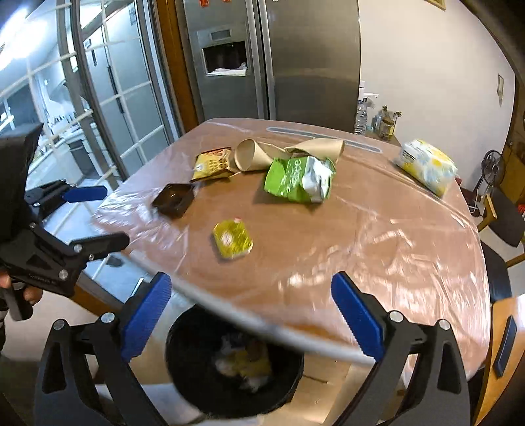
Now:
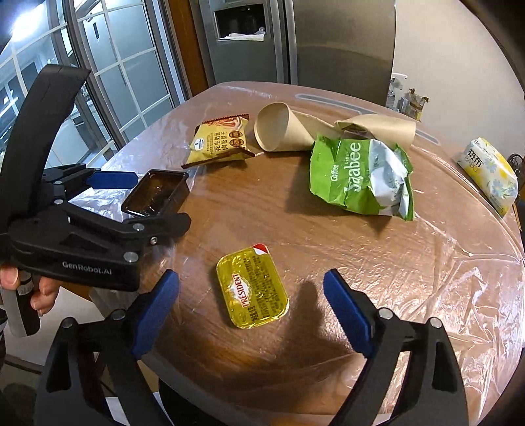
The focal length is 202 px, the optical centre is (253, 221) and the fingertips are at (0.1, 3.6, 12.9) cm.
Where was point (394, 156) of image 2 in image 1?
[321, 164]
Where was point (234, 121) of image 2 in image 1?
[221, 152]
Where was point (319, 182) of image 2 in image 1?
[272, 185]
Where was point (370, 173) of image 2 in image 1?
[303, 176]
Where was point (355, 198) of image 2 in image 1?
[293, 192]
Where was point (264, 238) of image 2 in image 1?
[241, 217]
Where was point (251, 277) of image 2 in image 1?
[233, 233]
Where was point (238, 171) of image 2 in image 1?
[225, 183]
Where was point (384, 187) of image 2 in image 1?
[310, 183]
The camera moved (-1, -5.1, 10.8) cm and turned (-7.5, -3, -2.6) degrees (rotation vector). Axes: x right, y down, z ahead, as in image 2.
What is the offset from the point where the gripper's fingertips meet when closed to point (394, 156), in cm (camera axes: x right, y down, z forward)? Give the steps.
Same point in image 1: (321, 164)
Lens distortion: too large to triangulate
Depth: about 13.2 cm
Right of the camera: about 11.8 cm
Down from the camera: about -5.5 cm
From the fingertips = (right, down, depth) - fingertips = (11.8, -5.5, 13.2) - (0.1, 3.6, 12.9) = (11.7, -9.1, 0.3) cm
Between the fingers? no
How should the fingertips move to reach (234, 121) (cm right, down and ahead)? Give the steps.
Same point in image 1: (221, 152)
Lens distortion: small
Corrected for the turn = (221, 152) rotated by (7.5, 3, 2.6) degrees = (234, 120)
Disparity in y = 120 - 121 = -1 px, too small to triangulate
Depth: about 20.8 cm
Right of the camera: about -2.1 cm
Down from the camera: about -11.3 cm
From the fingertips = (right, down, depth) - fingertips = (-2.1, -11.3, 20.8) - (0.1, 3.6, 12.9) = (-2.2, -14.9, 7.9) cm
Between the fingers? no
